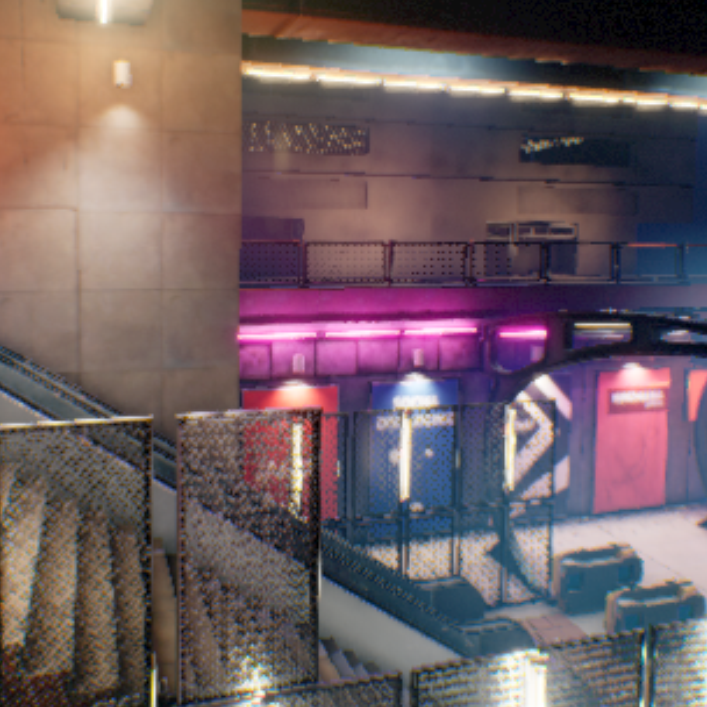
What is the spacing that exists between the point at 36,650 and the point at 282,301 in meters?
13.5

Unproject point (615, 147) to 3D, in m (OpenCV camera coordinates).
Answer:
(16.58, -13.35, 47.06)

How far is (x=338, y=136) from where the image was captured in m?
41.1

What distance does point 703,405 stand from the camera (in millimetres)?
22864

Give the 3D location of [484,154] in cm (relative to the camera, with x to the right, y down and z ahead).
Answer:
(767, -1192, 4321)

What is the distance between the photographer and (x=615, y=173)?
152 feet

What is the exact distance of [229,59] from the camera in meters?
13.7

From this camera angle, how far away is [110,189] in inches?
527

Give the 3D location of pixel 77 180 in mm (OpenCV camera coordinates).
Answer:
(-5062, -3226, 13156)

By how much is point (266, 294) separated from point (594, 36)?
1161 cm

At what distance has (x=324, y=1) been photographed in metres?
17.5

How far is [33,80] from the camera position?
12.6 metres

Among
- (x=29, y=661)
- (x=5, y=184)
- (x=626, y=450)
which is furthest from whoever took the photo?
(x=626, y=450)

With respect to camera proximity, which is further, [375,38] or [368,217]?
[368,217]

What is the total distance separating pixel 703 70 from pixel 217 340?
1851 cm

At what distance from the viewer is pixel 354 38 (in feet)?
63.4

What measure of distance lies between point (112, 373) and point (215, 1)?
7.32 meters

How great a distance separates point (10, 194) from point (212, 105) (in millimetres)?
4034

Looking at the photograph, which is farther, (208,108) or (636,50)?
(636,50)

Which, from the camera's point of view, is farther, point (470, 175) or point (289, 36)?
point (470, 175)

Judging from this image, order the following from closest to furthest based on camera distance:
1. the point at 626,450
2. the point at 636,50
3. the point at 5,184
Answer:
the point at 5,184
the point at 636,50
the point at 626,450

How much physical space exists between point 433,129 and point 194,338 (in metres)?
31.2

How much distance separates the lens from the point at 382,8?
18.1 metres
